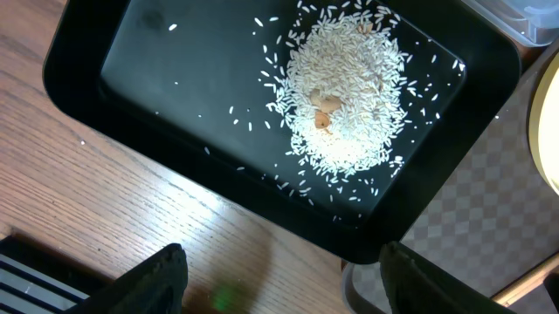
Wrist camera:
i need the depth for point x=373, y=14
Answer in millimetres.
Approximately 207 mm.
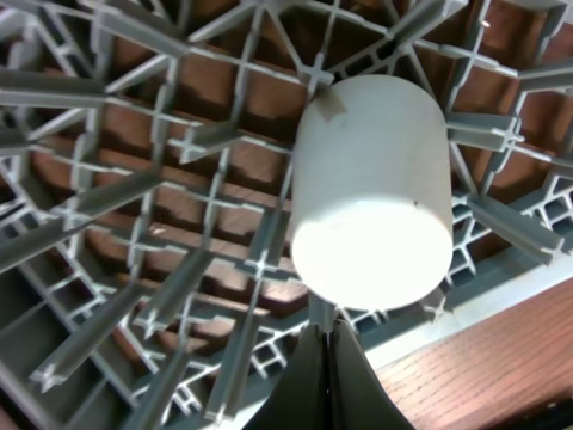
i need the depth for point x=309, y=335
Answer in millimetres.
Approximately 87 mm.
